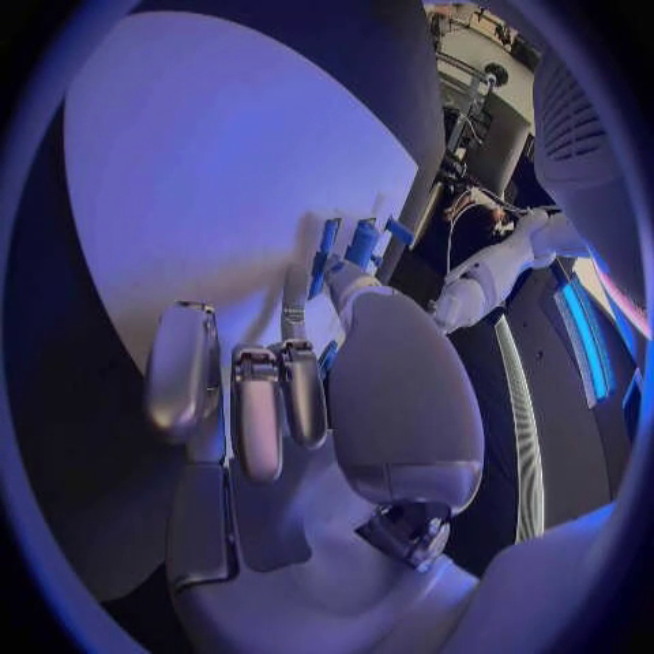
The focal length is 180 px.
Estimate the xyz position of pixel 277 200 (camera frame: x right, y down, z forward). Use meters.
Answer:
(-0.024, -0.052, 0.085)

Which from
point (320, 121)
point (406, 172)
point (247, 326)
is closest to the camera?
point (320, 121)

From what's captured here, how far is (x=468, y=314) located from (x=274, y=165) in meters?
0.418

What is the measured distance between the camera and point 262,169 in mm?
68

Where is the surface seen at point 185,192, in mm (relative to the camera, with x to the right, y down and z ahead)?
(-48, -37, 47)

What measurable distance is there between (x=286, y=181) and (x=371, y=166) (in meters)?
0.100

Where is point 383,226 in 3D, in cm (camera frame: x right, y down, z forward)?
(8.9, -11.7, 24.7)

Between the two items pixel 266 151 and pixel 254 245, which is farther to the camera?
pixel 254 245

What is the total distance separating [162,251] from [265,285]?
6.6 cm

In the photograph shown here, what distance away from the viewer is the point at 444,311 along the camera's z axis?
0.343m

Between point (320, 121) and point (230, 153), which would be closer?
point (230, 153)

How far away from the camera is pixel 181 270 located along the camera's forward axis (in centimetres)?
6.1

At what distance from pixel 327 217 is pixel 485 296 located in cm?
39.6

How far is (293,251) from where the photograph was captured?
0.118m

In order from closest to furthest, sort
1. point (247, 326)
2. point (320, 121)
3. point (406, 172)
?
point (320, 121) → point (247, 326) → point (406, 172)

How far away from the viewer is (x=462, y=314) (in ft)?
1.066

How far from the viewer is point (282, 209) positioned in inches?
3.59

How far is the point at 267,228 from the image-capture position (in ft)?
0.294

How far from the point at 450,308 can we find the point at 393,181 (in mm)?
256

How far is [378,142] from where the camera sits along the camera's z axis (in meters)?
0.125

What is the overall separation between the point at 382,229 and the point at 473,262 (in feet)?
0.894

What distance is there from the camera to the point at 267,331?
0.143 metres
